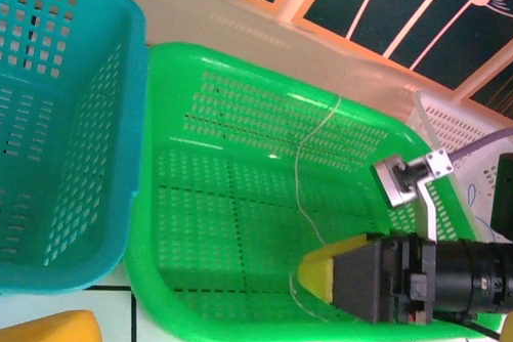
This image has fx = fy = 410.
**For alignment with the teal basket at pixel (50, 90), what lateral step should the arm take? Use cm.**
left by 22

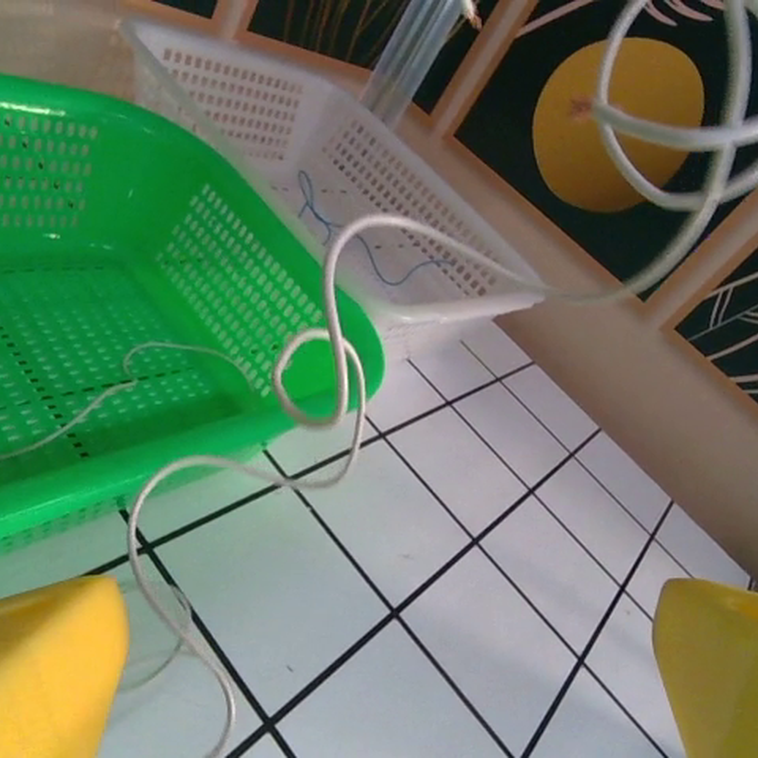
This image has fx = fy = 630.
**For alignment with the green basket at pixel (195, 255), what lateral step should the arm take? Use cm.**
left by 13

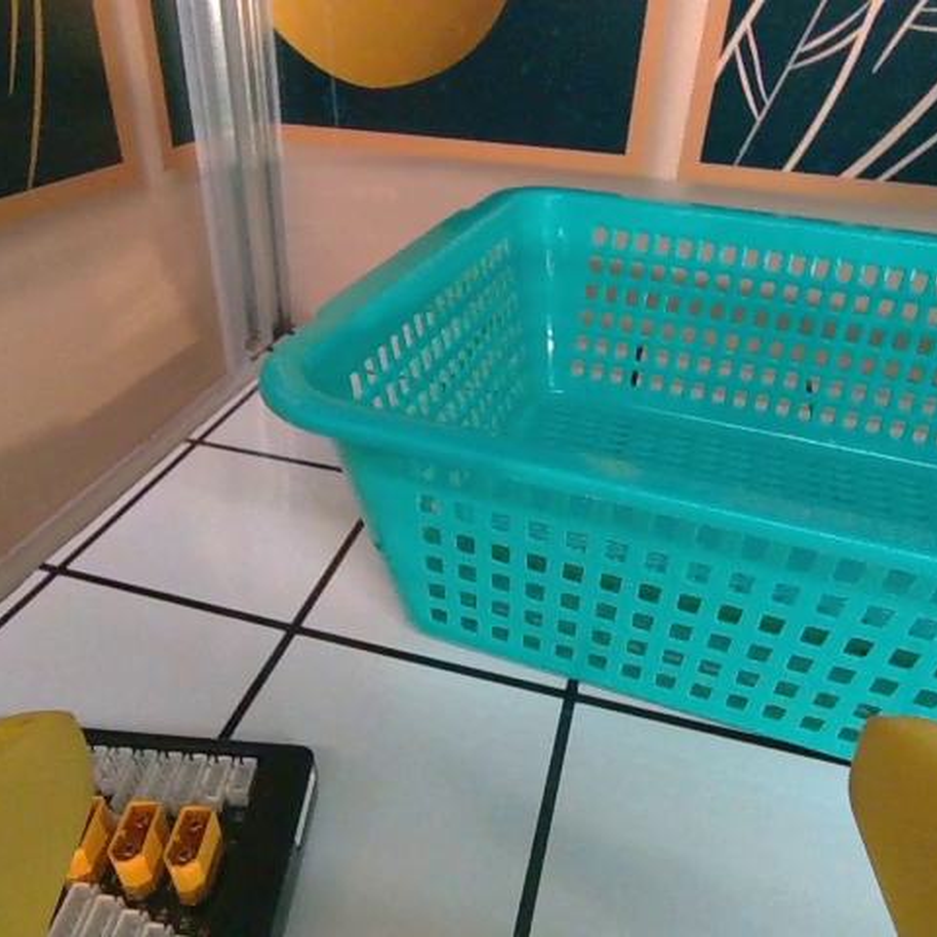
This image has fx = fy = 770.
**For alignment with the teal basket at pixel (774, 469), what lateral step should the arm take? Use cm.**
right by 15

